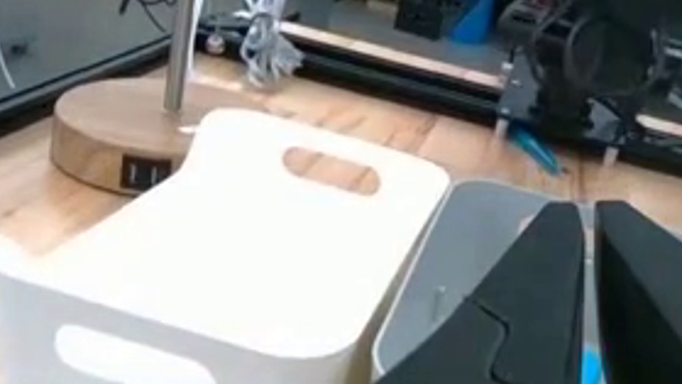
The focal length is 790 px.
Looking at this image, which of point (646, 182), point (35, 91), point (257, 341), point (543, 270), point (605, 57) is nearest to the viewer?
point (543, 270)

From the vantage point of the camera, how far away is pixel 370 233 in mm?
429

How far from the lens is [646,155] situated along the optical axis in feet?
2.362

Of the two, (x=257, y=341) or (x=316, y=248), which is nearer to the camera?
(x=257, y=341)

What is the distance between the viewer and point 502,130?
2.421 ft

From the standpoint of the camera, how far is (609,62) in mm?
519

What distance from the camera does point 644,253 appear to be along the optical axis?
8.3 cm

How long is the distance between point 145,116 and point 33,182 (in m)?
0.079

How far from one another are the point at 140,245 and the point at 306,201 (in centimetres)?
9.8

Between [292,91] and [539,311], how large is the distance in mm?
680

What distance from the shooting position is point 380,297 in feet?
1.019

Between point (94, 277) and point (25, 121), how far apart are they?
10.58 inches

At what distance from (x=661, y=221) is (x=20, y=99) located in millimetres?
478

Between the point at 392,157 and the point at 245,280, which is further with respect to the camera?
the point at 392,157

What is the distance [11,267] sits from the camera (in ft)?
0.979

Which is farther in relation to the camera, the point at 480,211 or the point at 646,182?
the point at 646,182

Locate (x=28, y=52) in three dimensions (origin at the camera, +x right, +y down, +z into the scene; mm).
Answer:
(-992, -464, 2814)

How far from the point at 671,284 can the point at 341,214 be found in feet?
1.217

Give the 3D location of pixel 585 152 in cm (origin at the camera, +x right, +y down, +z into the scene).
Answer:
(23.3, -3.6, 73.2)

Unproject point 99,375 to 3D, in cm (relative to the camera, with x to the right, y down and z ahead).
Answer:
(-7.6, 5.9, 28.9)

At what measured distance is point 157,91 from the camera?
23.64 inches

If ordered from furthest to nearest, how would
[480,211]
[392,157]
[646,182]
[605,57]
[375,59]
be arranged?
[375,59]
[646,182]
[605,57]
[392,157]
[480,211]

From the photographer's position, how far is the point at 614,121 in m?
0.728
